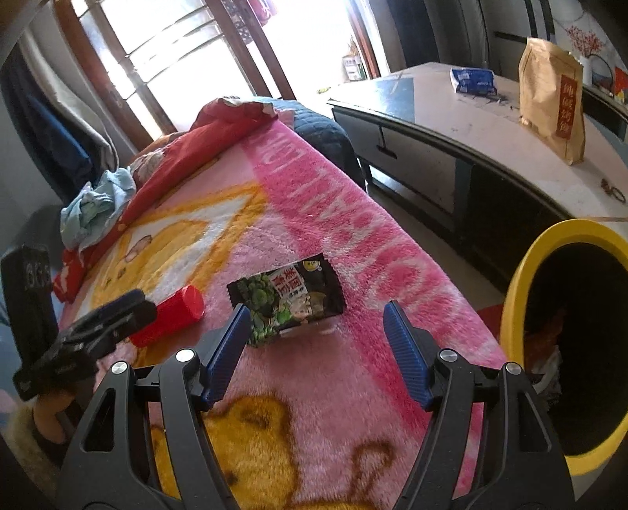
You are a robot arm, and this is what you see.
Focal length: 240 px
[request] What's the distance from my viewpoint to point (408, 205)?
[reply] 869 millimetres.
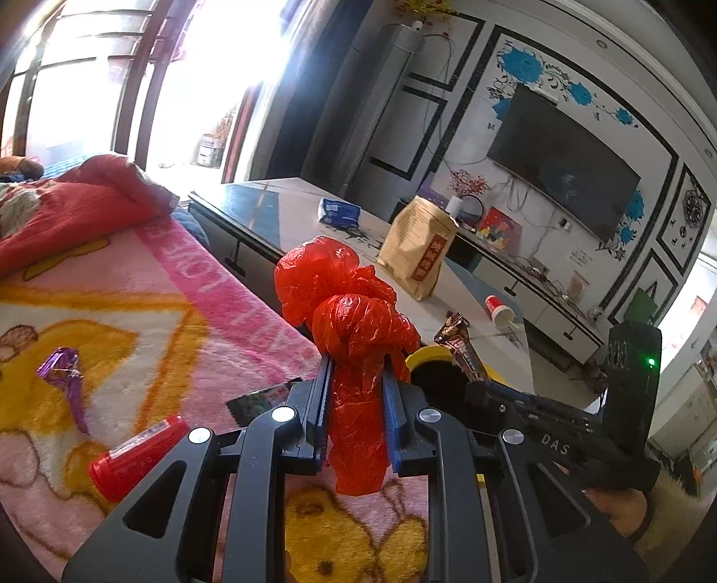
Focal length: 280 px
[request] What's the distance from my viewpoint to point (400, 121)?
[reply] 1989 millimetres.
